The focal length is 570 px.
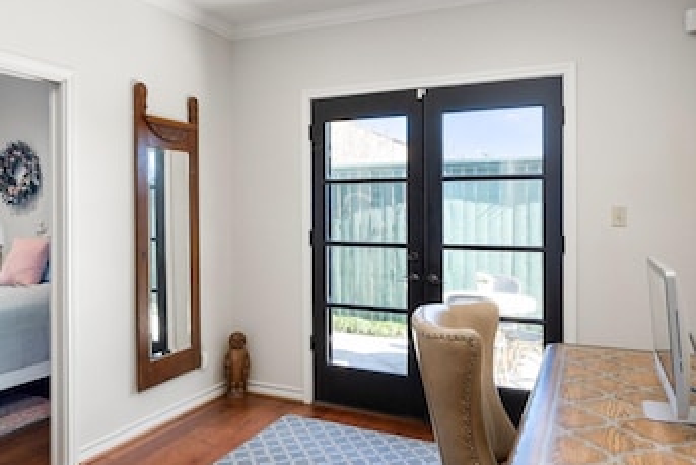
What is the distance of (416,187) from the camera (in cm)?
360

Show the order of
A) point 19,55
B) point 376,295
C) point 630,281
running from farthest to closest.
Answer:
1. point 376,295
2. point 630,281
3. point 19,55

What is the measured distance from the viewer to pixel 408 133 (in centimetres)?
361

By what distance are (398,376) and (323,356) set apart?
0.55 metres

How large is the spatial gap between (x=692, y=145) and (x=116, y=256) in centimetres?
313

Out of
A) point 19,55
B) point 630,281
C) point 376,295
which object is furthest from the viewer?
point 376,295

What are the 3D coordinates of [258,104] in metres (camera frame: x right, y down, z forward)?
(-0.64, -0.91, 4.05)

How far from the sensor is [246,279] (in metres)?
4.13

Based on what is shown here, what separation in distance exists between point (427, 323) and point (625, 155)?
2010 millimetres

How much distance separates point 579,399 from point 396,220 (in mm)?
2055

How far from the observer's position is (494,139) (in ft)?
11.2

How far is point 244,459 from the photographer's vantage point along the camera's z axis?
3040 millimetres

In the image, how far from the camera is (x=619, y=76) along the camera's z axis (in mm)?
3151

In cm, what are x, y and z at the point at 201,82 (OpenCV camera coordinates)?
(-99, -101, 381)

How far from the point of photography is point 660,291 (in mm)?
1544

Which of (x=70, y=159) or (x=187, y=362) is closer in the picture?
(x=70, y=159)

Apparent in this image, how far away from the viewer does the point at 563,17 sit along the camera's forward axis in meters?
3.25

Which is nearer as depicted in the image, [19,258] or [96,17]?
[96,17]

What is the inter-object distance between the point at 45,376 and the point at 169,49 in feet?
8.18

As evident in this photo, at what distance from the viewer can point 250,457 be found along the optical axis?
3.06 metres

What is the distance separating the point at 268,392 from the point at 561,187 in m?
2.40

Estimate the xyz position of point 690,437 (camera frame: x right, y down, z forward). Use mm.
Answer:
(840, 504, 1449)
